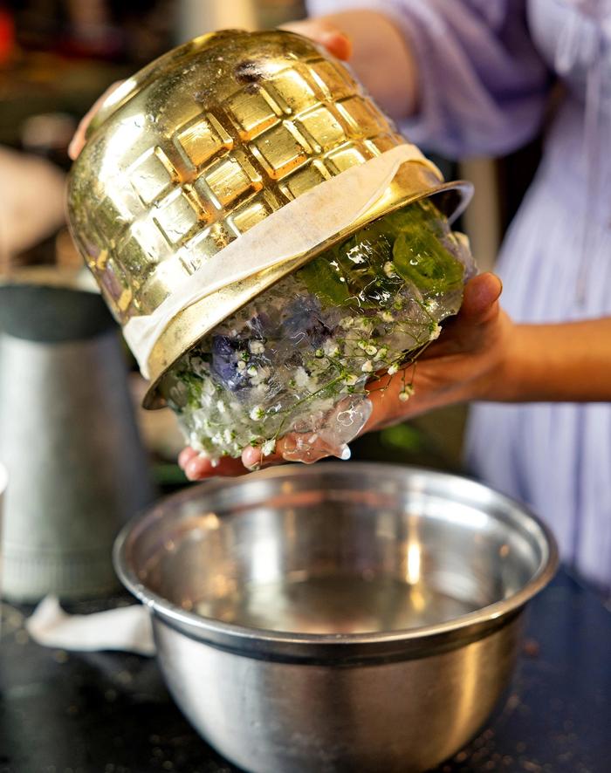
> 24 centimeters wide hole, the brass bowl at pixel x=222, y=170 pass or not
yes
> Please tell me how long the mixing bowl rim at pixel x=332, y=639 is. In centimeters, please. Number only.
21.8
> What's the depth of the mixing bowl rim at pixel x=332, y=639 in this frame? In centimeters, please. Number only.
71.4
